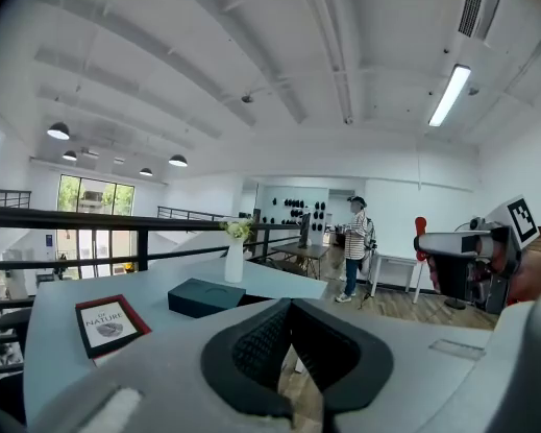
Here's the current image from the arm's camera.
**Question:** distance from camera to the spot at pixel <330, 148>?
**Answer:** 3.29 m.

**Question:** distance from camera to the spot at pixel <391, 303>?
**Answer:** 1.88 m.

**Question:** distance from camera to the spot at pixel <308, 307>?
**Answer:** 0.09 m.

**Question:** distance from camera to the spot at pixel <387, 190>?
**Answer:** 2.60 m.

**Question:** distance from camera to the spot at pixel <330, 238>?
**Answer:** 5.27 m.

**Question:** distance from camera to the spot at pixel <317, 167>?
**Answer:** 3.40 m.

